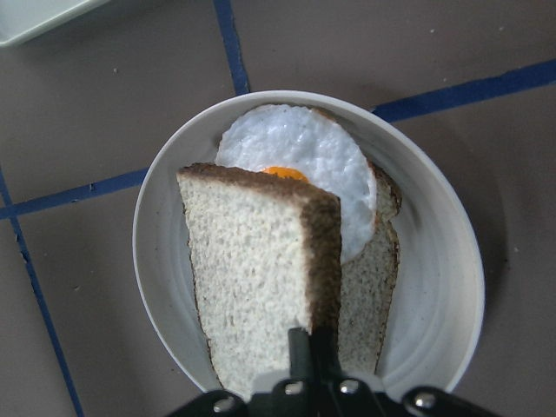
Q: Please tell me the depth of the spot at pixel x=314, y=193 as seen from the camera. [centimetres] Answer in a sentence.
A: The spot at pixel x=314, y=193 is at a depth of 14.3 centimetres.
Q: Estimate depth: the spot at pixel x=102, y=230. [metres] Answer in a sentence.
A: Seen from the camera, the spot at pixel x=102, y=230 lies at a depth of 0.301 metres.
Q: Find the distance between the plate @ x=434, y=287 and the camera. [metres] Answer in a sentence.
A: The plate @ x=434, y=287 has a depth from the camera of 0.209 metres.
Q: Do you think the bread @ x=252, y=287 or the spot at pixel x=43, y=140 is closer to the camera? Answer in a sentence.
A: Between the spot at pixel x=43, y=140 and the bread @ x=252, y=287, the nearer to the camera turns out to be the bread @ x=252, y=287.
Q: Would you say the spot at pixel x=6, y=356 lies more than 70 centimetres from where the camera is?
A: No.
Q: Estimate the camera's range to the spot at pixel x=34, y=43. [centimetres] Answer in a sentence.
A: Looking through the camera, the spot at pixel x=34, y=43 is about 28.7 centimetres away.
